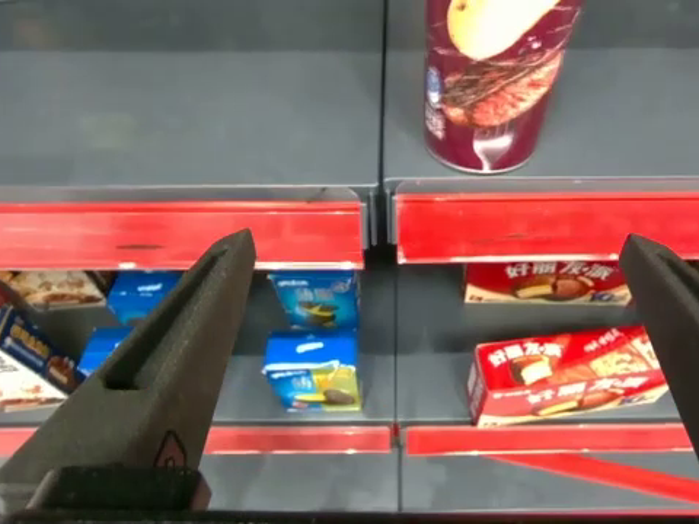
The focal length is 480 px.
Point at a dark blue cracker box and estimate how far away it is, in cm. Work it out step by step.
Location: (310, 358)
Endpoints: (264, 373), (356, 370)
Size in the image = sqrt((356 - 264)^2 + (373 - 370)^2) = 92 px
Real size ≈ 9.2 cm
Distance from the camera = focal length * real size / size in the image = 480 * 9.2 / 92 = 48.0 cm
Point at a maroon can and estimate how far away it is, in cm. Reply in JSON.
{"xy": [498, 38], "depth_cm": 19.8}
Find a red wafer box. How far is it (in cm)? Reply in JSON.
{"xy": [543, 377], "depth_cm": 48.8}
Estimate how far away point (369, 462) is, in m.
0.832
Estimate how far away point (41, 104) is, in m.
0.304
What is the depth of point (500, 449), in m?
0.573
